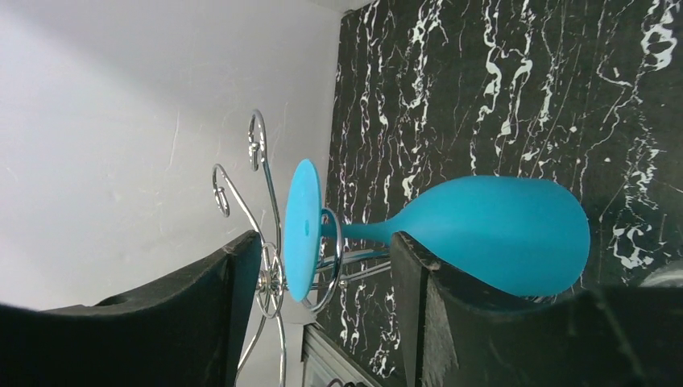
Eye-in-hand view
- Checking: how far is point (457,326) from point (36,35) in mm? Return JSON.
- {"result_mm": 699}
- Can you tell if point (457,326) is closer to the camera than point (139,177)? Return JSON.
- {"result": true}
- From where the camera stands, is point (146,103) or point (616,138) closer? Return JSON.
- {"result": "point (616,138)"}
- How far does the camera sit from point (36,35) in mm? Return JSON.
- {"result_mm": 510}
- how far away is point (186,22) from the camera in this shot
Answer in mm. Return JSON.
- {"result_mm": 613}
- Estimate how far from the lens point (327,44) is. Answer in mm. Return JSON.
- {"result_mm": 768}
